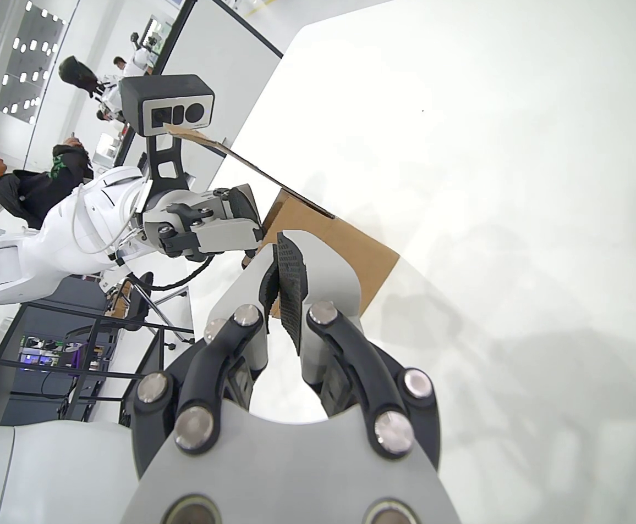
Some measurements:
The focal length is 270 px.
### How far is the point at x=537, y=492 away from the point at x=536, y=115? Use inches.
About 8.7 inches.

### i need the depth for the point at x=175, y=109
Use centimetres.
About 19.1 centimetres.

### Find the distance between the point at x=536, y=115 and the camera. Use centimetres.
About 17.2 centimetres.

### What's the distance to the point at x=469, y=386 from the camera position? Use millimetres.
About 160 millimetres.

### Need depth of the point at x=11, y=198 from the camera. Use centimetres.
About 81.9 centimetres.

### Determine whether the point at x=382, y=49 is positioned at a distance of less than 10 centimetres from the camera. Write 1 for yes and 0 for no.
0

